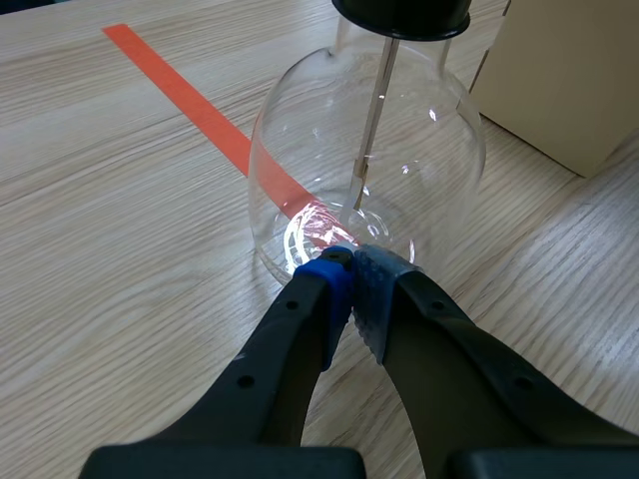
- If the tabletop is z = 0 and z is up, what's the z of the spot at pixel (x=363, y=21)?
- It's 11.6 cm up.
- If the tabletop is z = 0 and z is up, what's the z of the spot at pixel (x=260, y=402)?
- Its height is 9.9 cm.
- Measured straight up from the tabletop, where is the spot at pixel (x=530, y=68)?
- Its height is 4.3 cm.
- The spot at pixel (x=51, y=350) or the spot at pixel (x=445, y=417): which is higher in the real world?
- It's the spot at pixel (x=445, y=417).
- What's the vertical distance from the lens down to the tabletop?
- It's 16.4 cm up.
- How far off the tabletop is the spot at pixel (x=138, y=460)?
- Its height is 11.5 cm.
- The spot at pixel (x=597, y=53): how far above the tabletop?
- It's 6.5 cm up.
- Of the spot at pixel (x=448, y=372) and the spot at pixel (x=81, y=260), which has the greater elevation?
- The spot at pixel (x=448, y=372) is higher.
